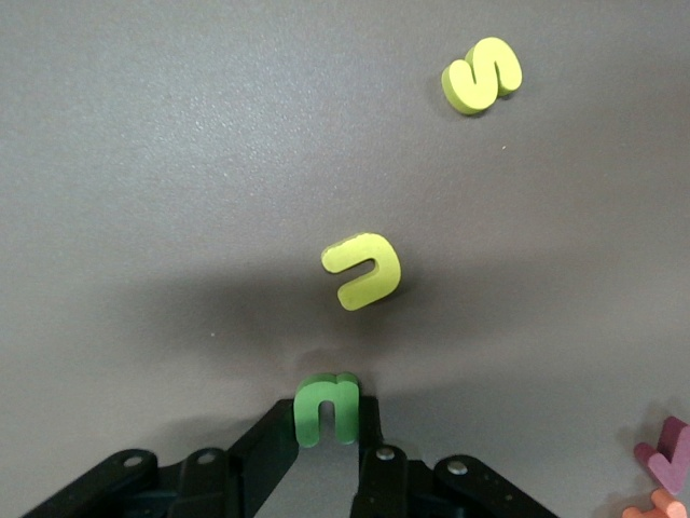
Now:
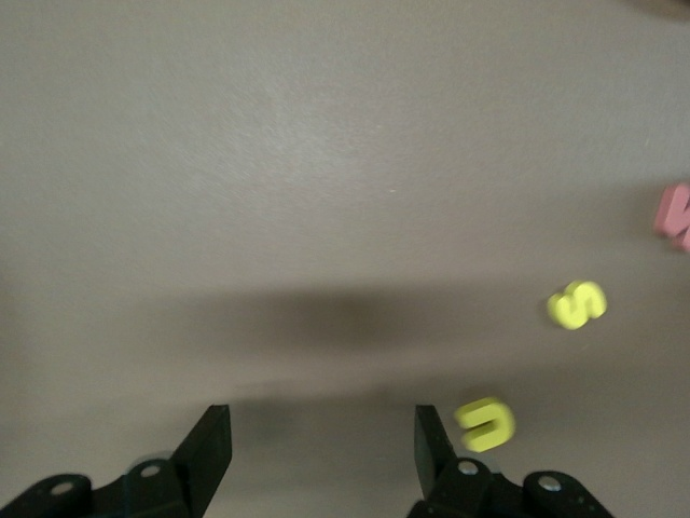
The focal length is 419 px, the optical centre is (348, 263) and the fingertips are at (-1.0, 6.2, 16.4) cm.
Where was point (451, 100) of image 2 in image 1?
out of view
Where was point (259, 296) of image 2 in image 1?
out of view
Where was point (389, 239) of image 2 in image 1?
out of view
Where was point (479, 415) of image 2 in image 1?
[353, 250]
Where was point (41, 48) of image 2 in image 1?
out of view
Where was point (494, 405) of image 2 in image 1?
[372, 235]
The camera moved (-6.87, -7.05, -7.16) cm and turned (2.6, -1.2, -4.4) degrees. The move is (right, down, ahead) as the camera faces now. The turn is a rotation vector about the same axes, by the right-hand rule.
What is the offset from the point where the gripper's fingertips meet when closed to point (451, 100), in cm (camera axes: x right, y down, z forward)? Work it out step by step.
Same point in image 1: out of view, so can't triangulate
Depth ≈ 20.2 cm
Right of the camera = (x − centre x) × depth / focal length = (451 − 348) × 20.2 / 419 = 5.0 cm
Down from the camera = (y − centre y) × depth / focal length = (100 − 263) × 20.2 / 419 = -7.9 cm
From the fingertips = (right, down, depth) − fingertips = (5.0, -7.9, 20.2) − (-1.0, 6.2, 16.4) = (6.0, -14.1, 3.8) cm
Between the fingers? no
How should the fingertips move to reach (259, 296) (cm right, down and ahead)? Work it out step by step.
Same point in image 1: out of view, so can't triangulate
Depth ≈ 20.1 cm
Right of the camera = (x − centre x) × depth / focal length = (259 − 348) × 20.1 / 419 = -4.3 cm
Down from the camera = (y − centre y) × depth / focal length = (296 − 263) × 20.1 / 419 = 1.6 cm
From the fingertips = (right, down, depth) − fingertips = (-4.3, 1.6, 20.1) − (-1.0, 6.2, 16.4) = (-3.3, -4.6, 3.7) cm
Between the fingers? no
